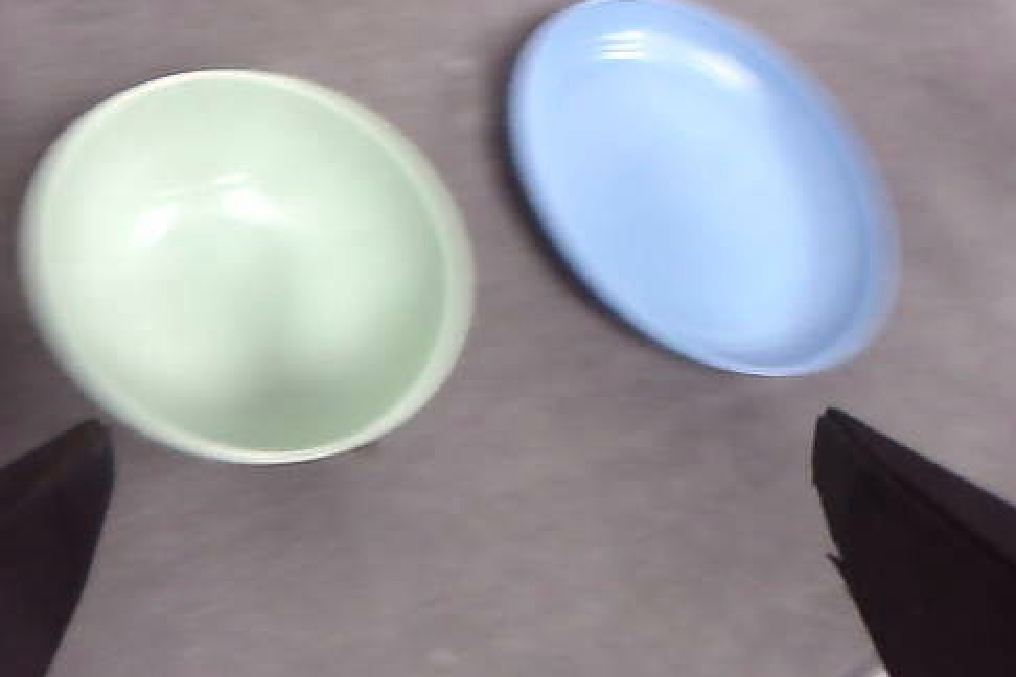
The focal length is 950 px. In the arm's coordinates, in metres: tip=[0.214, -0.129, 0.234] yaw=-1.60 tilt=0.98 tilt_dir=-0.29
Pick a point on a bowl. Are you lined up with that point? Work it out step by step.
Bowl: pixel (245, 255)
Going straight down, the gripper lands at: (222, 667)
Gap right in the image ≈ -0.011 m (measured in the arm's xy plane; from this camera angle, the point appears right of the landing spot)
Gap up in the image ≈ 0.136 m
Image right, in the arm's axes = (cos(yaw), sin(yaw)) = (cos(-1.60), sin(-1.60)) = (-0.029, -1.000)
Image up, in the arm's axes = (-sin(yaw), cos(yaw)) = (1.000, -0.029)
Move = gap right × image right + gap up × image up = -0.011 × (-0.029, -1.000) + 0.136 × (1.000, -0.029) = (0.136, 0.007) m
Target = tip + move = (0.214, -0.129) + (0.136, 0.007) = (0.350, -0.122) m
Distance to move = √(0.136² + 0.007²) = 0.136 m
Lined up (within 0.02 m)? 0.136 ≥ 0.02, so no
